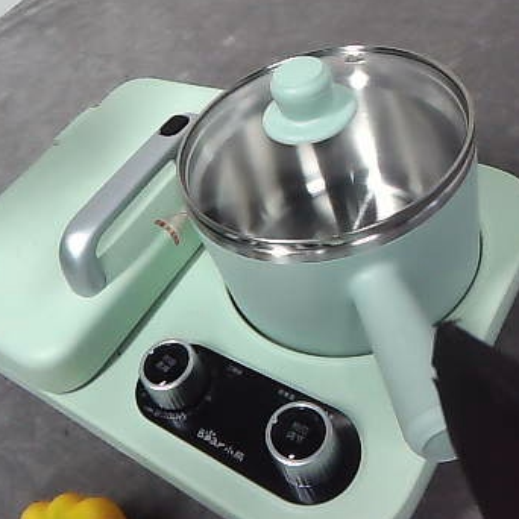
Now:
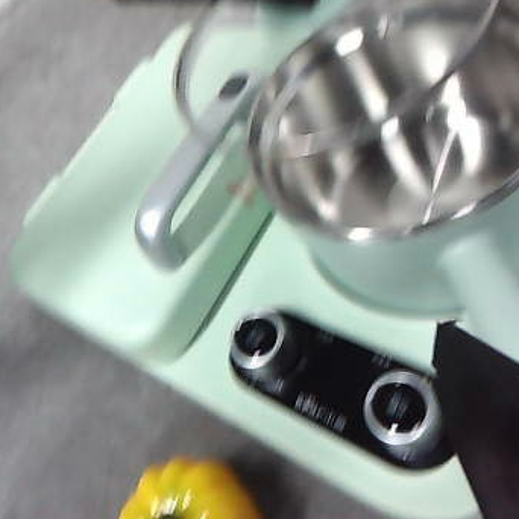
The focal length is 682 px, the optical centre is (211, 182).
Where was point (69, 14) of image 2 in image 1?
[17, 71]
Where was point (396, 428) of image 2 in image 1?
[294, 457]
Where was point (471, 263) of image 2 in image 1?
[377, 289]
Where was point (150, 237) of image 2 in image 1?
[76, 256]
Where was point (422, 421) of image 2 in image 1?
[320, 448]
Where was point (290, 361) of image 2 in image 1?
[195, 397]
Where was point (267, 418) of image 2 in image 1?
[166, 450]
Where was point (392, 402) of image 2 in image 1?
[292, 429]
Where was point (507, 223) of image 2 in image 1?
[411, 261]
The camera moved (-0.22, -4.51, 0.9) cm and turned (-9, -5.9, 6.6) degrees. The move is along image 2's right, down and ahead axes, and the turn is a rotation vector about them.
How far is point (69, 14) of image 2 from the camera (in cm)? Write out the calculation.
Match in image 1: (17, 71)
Lens distortion: small
Corrected for the turn = (17, 71) rotated by (9, 5.9, -6.6) degrees = (68, -19)
Disparity in y = -19 - 14 = -33 px
Pixels from centre = -19 - 182 = -201 px
Depth = (focal length * move down - pixels from centre * move ahead) / disparity = (682 * (-4.51) - (-201) * 0.9) / (-33) = (-3075.82 - (-180.9)) / (-33) = -2894.92 / (-33) = 87.7 cm
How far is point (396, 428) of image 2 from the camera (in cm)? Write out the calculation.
Match in image 1: (294, 457)
Lens distortion: small
Corrected for the turn = (294, 457) rotated by (9, 5.9, -6.6) degrees = (385, 328)
Disparity in y = 328 - 428 = -100 px
Pixels from centre = 328 - 182 = 146 px
Depth = (focal length * move down - pixels from centre * move ahead) / disparity = (682 * (-4.51) - 146 * 0.9) / (-100) = (-3075.82 - 131.4) / (-100) = -3207.22 / (-100) = 32.1 cm
